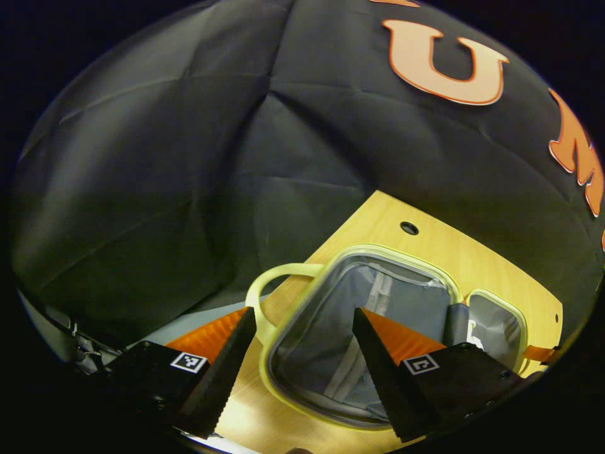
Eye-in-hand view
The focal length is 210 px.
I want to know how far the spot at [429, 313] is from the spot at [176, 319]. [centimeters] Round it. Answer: 119
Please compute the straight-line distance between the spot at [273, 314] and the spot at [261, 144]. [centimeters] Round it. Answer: 58
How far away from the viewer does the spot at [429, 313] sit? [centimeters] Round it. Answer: 24
